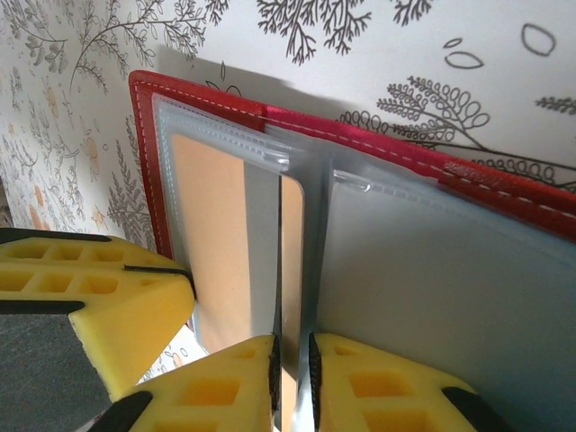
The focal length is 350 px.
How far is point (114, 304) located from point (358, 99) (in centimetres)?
8.7

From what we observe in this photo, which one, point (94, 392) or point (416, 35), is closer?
point (416, 35)

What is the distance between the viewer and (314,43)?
7.7 cm

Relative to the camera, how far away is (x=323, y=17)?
0.074 metres

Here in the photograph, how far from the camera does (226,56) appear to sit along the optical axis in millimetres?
97

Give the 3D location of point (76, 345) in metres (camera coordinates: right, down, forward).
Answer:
(-0.060, 0.036, 0.096)

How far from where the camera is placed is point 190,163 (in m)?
0.100

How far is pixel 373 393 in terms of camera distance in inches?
2.78

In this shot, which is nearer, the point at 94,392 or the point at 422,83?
the point at 422,83

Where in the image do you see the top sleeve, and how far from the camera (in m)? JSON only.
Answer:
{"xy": [211, 244], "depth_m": 0.106}

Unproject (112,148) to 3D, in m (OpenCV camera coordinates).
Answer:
(-0.086, -0.033, 0.169)

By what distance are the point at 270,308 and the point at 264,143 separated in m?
0.043

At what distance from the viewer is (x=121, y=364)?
0.105 metres

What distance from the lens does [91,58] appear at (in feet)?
0.520

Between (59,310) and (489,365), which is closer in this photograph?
(489,365)

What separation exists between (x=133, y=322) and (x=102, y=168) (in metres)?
0.110

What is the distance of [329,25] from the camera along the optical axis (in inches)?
2.88

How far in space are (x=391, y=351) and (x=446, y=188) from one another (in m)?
0.038
